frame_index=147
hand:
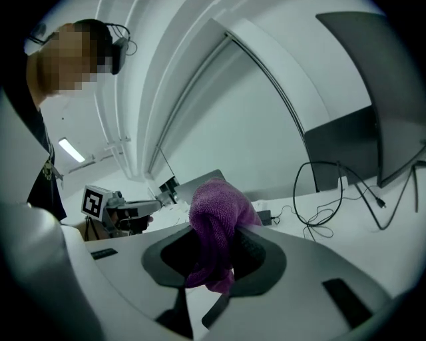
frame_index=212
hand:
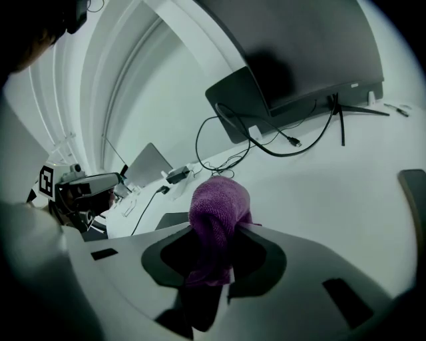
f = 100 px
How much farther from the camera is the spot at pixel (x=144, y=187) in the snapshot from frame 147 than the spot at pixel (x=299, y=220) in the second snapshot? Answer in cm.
293.7
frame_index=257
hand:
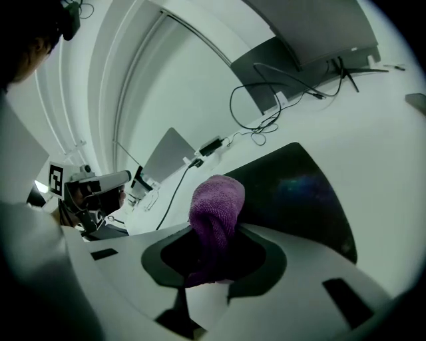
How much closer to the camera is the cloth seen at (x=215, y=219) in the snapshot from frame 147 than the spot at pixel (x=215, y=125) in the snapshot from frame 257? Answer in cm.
65.5
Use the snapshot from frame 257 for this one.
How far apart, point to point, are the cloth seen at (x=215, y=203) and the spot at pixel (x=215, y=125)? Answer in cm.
74.9
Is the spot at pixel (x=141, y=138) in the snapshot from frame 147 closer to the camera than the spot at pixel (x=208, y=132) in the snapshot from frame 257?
no
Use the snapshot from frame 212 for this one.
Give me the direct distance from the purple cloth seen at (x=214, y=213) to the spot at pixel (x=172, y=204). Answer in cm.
31.7
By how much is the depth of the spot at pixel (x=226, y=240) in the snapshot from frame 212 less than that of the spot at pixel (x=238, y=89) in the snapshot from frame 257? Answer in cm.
45.4
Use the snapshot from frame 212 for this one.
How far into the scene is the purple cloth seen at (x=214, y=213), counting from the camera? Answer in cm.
7.7
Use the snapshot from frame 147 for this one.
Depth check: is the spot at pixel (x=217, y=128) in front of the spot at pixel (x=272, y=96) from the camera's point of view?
no
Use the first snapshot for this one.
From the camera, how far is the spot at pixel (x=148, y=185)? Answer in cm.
267.6
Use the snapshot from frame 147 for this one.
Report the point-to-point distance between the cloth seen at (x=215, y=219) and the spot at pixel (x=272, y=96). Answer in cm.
66.9
